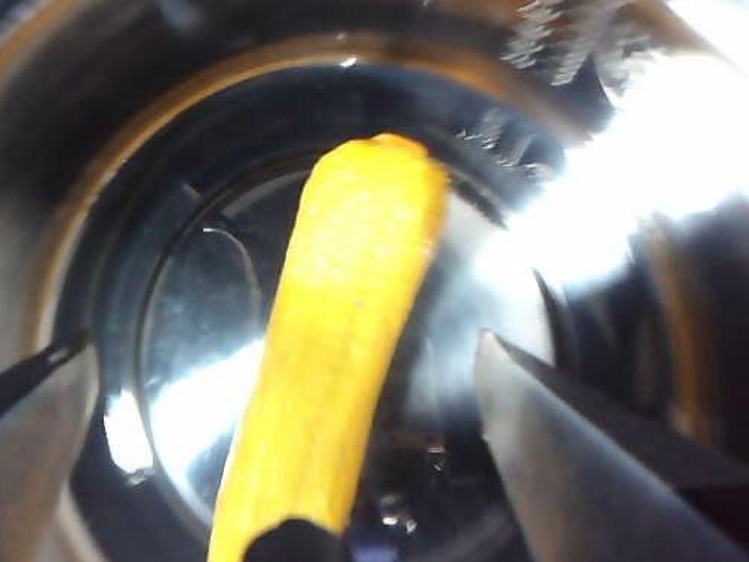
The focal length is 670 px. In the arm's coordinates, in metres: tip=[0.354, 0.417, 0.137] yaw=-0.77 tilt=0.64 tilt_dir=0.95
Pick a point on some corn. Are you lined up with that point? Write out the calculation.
Corn: pixel (340, 338)
Spot straight below the gripper: (298, 355)
Offset right in the picture ≈ 0.010 m
Offset up in the picture ≈ 0.004 m
Picture right, in the arm's axes = (cos(yaw), sin(yaw)) = (cos(-0.77), sin(-0.77)) = (0.718, -0.696)
Picture up, in the arm's axes = (-sin(yaw), cos(yaw)) = (0.696, 0.718)
Move = offset right · picture right + offset up · picture up = 0.010 · (0.718, -0.696) + 0.004 · (0.696, 0.718) = (0.010, -0.004) m
Goal = tip + move = (0.354, 0.417) + (0.010, -0.004) = (0.364, 0.413) m
Distance to move = √(0.010² + (-0.004)²) = 0.011 m
Lined up (within 0.02 m)? 0.011 < 0.02, so yes
